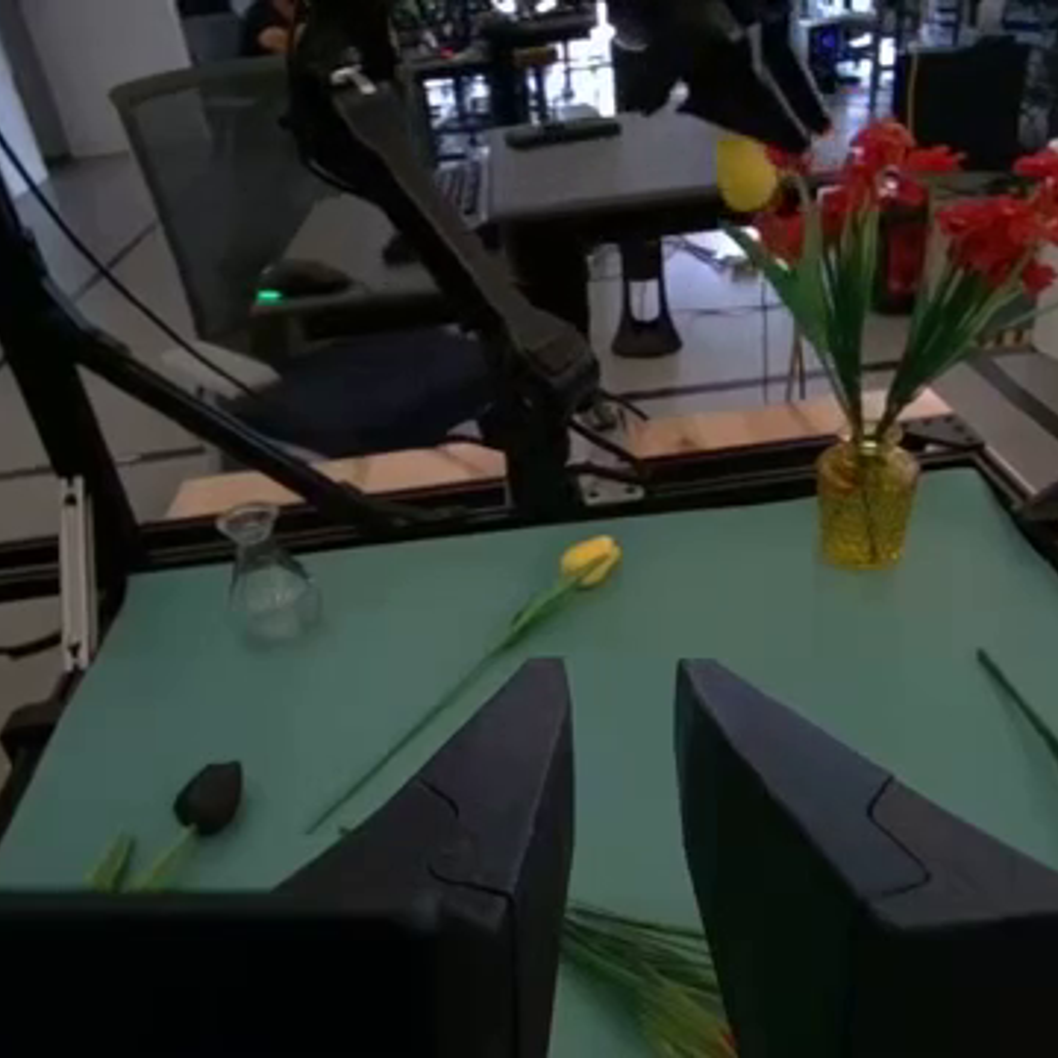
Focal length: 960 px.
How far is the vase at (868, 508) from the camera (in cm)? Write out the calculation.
Real size ≈ 9.8 cm
Edge pixels: (868, 439), (868, 568)
Apparent size = 568 - 439 = 129 px
Depth = focal length × real size / apparent size = 960 × 9.8 / 129 = 72.9 cm
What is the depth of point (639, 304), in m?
3.470
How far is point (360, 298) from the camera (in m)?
1.218
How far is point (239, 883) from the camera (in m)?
0.532
